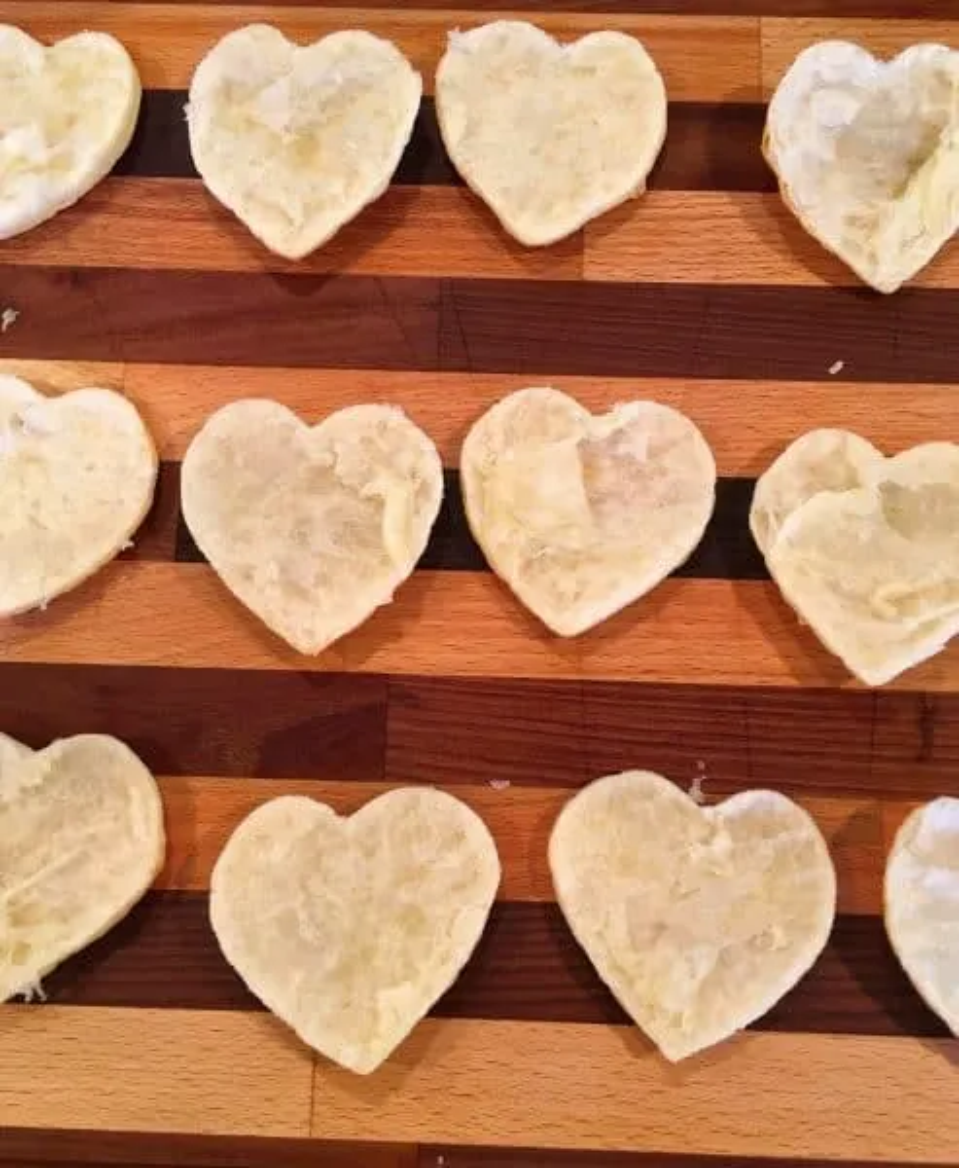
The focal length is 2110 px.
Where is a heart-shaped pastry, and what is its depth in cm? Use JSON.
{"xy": [691, 902], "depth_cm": 51.7}
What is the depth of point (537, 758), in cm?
53.5
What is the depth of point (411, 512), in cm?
54.2
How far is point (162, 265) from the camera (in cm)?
57.5
